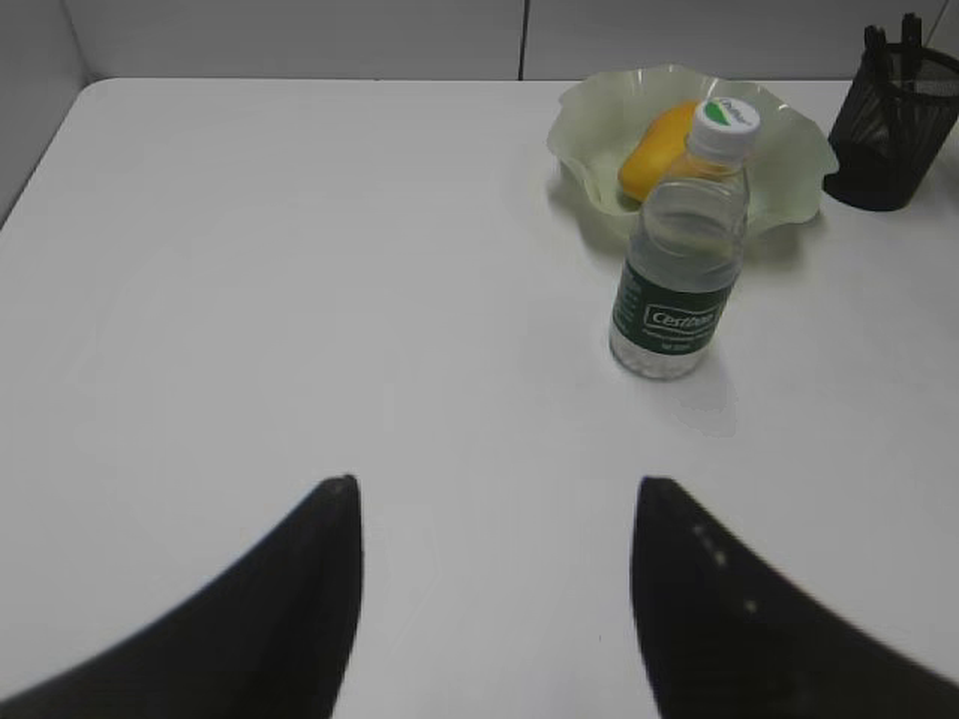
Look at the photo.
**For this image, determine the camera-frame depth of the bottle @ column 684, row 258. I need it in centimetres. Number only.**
38.8

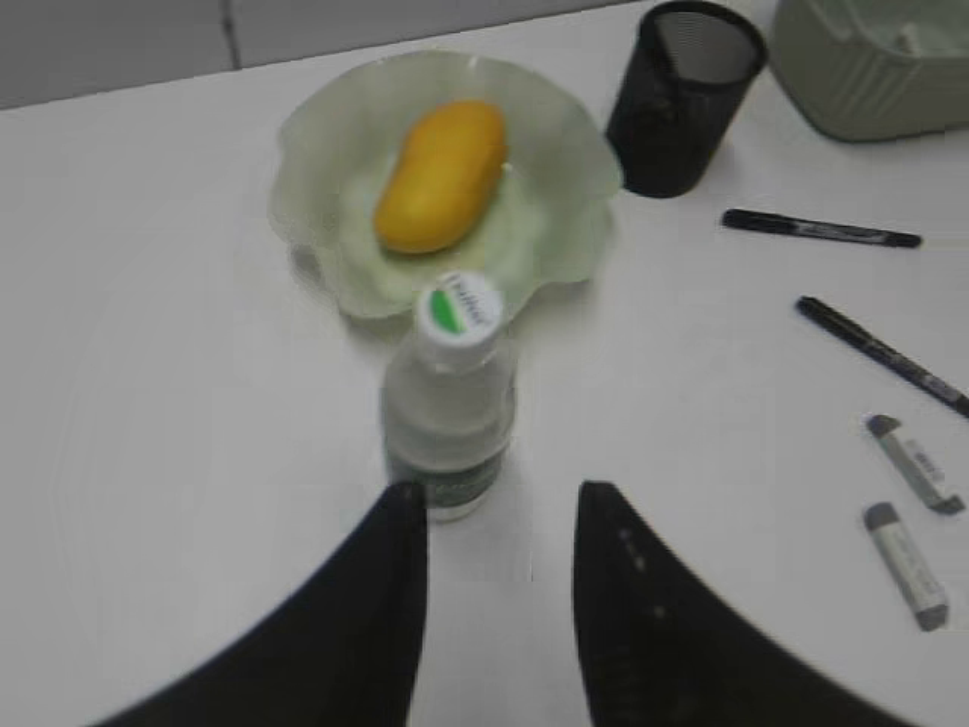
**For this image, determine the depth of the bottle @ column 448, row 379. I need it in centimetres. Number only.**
28.4

